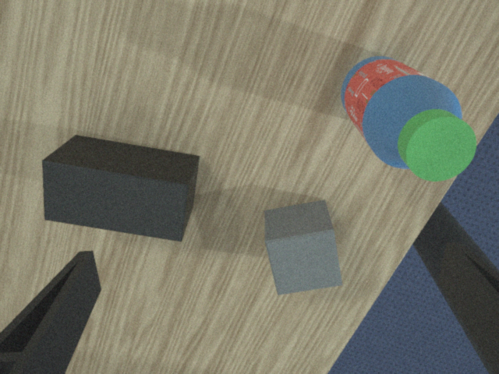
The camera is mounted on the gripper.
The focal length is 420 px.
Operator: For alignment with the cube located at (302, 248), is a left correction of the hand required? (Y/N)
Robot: N
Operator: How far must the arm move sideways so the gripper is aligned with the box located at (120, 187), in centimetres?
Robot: left 8.5 centimeters
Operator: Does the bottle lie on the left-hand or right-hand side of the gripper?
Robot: right
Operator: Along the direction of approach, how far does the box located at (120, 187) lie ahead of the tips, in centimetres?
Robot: approx. 16.7 centimeters
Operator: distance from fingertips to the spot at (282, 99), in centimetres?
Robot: approx. 21.9 centimeters
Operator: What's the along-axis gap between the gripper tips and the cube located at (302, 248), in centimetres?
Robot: approx. 16.7 centimeters
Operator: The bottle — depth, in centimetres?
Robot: approx. 19.6 centimeters
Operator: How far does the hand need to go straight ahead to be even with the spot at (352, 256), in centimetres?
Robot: approx. 21.2 centimeters
